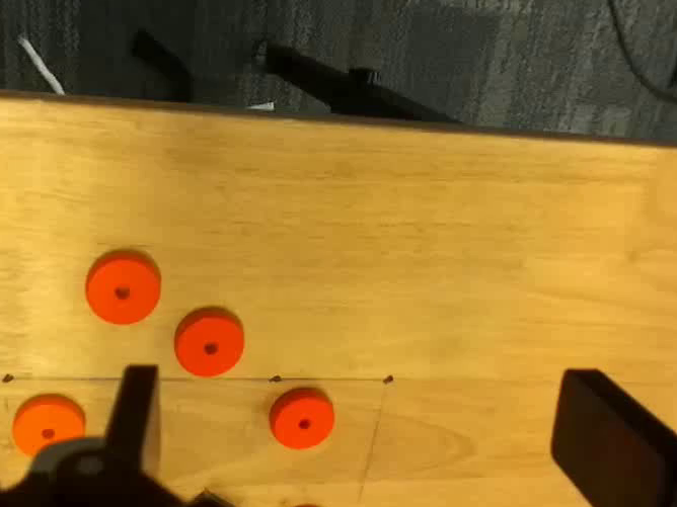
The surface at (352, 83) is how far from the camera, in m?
0.901 metres
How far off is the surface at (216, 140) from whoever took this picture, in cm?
34.7 centimetres
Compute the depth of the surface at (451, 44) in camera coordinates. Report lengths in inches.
52.6 inches
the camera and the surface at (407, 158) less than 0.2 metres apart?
No
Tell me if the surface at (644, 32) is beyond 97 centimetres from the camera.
Yes
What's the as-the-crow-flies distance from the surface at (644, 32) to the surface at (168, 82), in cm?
86.2 centimetres
